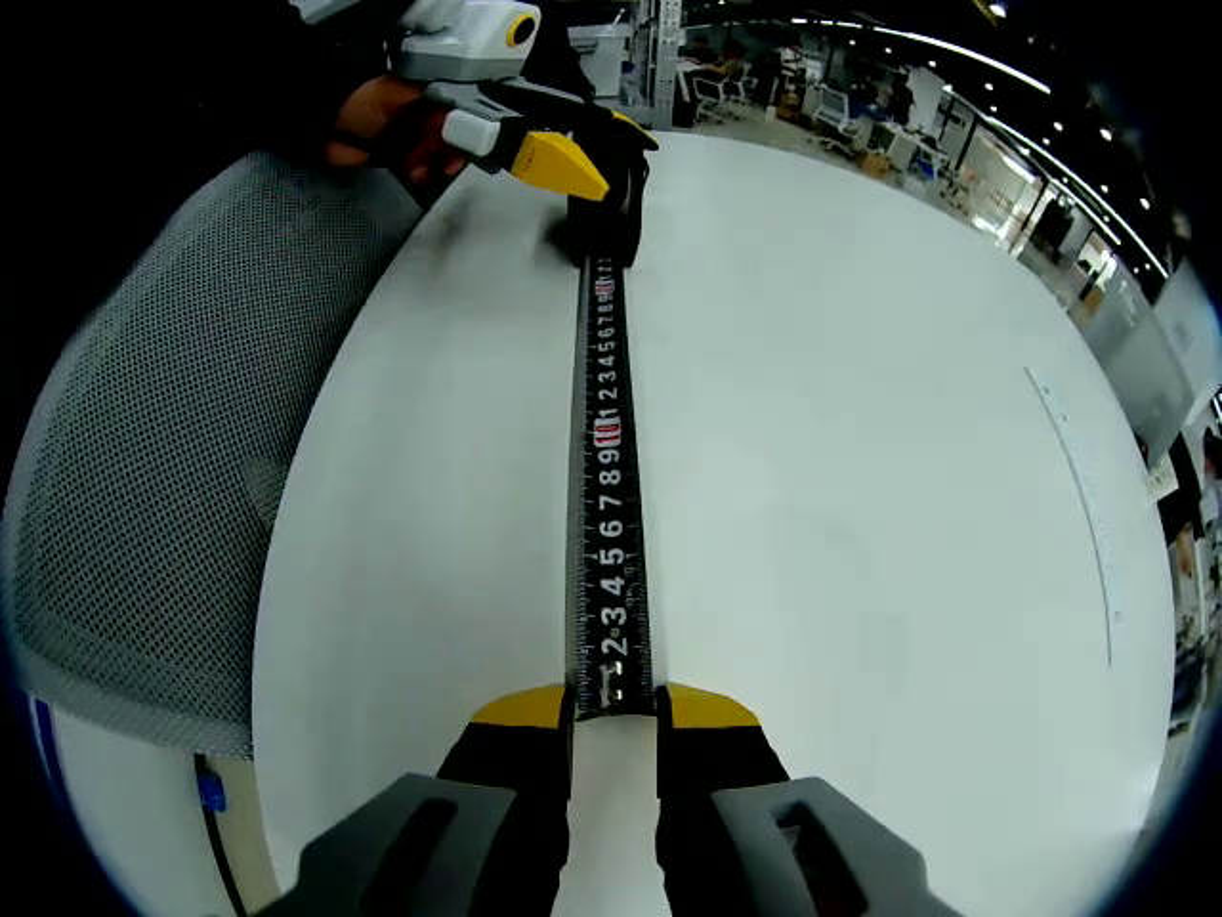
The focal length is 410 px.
estimated depth of the tape measure:
118 millimetres
